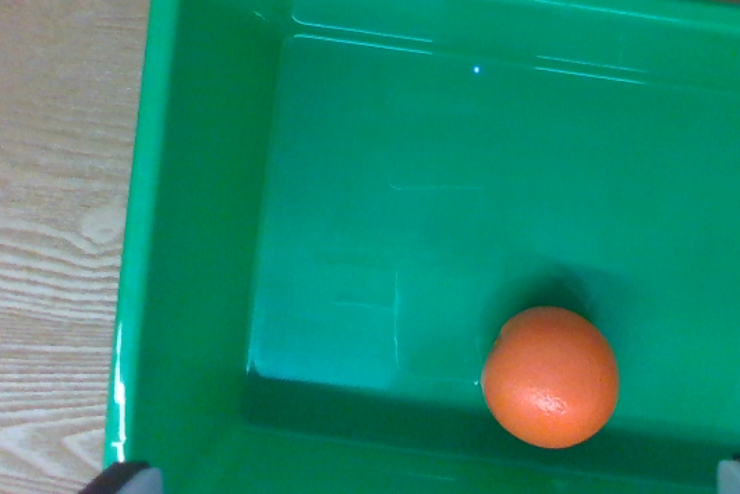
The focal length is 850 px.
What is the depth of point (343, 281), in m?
0.48
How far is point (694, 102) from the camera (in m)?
0.47
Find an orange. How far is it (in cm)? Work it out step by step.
Position in the image: (551, 376)
Edges: (522, 440), (583, 318)
Size in the image = √((583 − 522)² + (440 − 318)²) = 136 px
Real size ≈ 7.0 cm
Depth = focal length × real size ÷ size in the image = 850 × 7.0 ÷ 136 = 43.8 cm
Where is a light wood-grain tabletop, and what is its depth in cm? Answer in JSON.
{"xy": [66, 105], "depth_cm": 46.8}
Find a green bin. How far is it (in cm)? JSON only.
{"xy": [205, 175], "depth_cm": 39.2}
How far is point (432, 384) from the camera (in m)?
0.49
